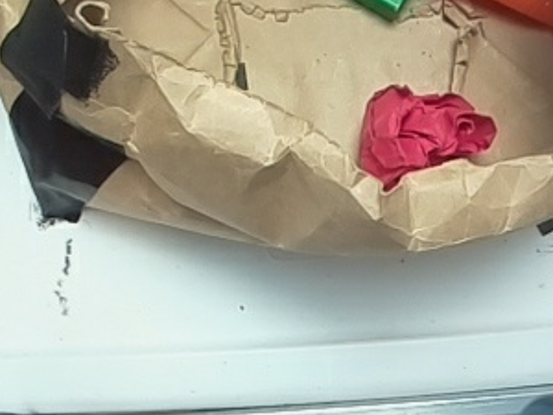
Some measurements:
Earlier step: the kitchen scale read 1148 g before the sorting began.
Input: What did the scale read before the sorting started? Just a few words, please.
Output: It read 1148 g
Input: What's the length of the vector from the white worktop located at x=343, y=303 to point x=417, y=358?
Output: 45 millimeters
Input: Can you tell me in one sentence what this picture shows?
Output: A crumpled pink object sits in a brown paper container patched with black tape, with green and orange items partly visible at the top, all on a white surface.
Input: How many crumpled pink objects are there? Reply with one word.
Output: One
